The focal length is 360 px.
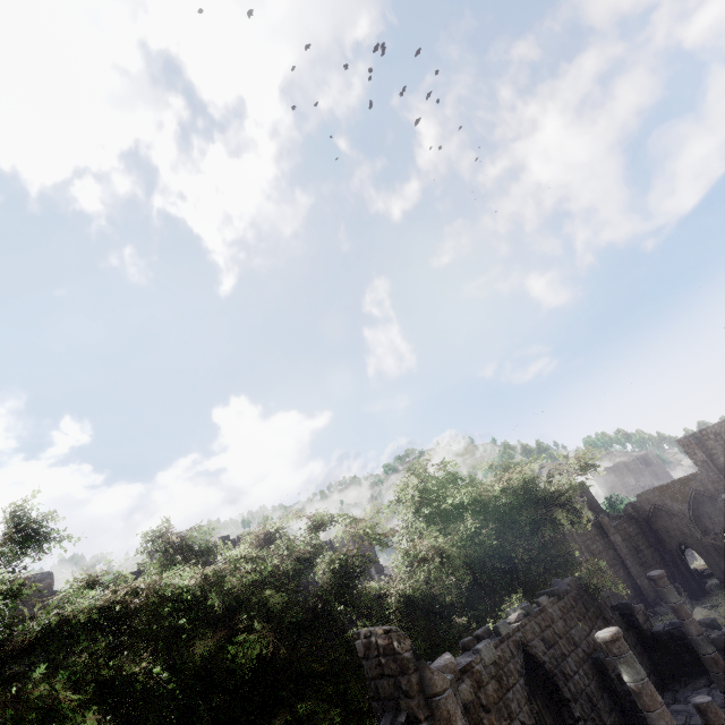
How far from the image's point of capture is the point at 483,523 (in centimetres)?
1625

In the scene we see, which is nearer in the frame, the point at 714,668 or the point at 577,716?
the point at 577,716

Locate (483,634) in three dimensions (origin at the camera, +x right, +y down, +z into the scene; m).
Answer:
(3.44, 7.77, 10.34)

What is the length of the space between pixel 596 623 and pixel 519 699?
6705 millimetres

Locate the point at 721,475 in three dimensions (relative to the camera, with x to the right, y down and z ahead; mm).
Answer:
(36163, 11369, 36562)

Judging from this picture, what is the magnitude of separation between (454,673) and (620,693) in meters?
7.59

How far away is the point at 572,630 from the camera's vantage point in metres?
12.4

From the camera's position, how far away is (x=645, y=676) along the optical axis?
8.44m

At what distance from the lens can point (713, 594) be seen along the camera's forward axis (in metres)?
34.0

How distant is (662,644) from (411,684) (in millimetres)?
15013

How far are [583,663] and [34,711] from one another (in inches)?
562

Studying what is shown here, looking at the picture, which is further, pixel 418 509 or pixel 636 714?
pixel 418 509

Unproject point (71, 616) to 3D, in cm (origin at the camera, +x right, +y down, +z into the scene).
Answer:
(-641, 561, 800)

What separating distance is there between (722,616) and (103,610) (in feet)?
121

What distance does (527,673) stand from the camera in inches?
401

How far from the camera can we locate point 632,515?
131 feet

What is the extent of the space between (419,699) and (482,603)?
10330mm

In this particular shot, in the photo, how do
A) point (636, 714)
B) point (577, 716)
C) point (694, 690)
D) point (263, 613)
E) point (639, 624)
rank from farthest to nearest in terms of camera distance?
point (639, 624)
point (694, 690)
point (636, 714)
point (577, 716)
point (263, 613)

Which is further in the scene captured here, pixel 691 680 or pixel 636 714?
pixel 691 680

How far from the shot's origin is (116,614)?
8070 millimetres

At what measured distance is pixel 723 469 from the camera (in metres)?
36.8

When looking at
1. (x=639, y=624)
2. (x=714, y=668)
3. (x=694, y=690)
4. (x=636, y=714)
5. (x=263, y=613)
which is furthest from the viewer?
(x=639, y=624)

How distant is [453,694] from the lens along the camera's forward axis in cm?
731
